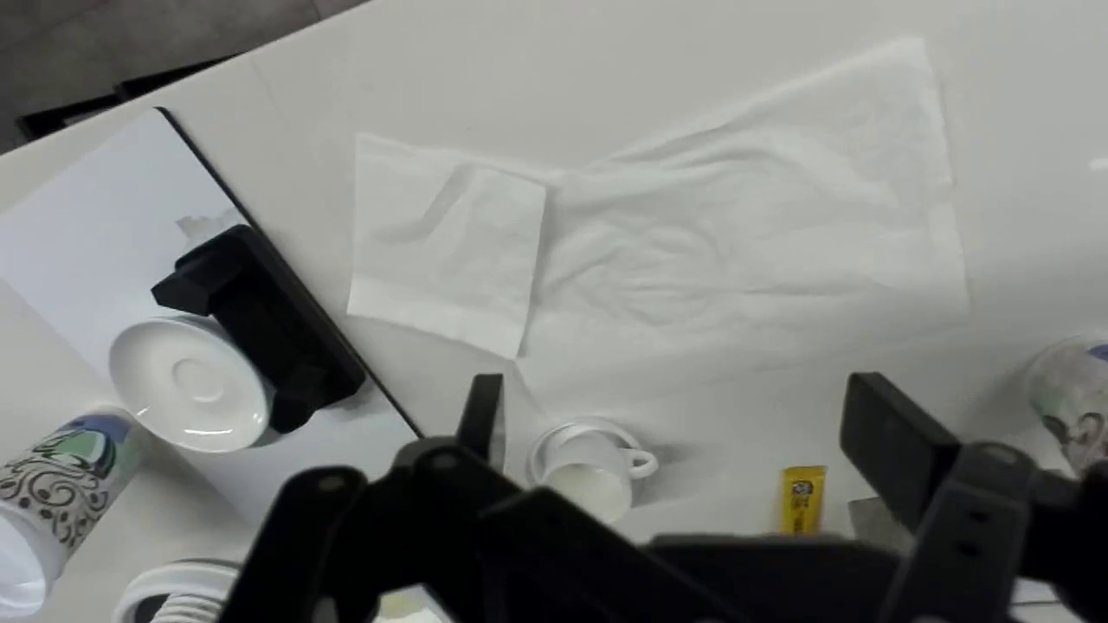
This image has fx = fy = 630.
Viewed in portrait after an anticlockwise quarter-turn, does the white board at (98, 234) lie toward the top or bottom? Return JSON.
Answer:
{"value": "bottom"}
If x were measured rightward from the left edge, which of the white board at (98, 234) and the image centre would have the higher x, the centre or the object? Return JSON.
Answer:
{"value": "the centre"}
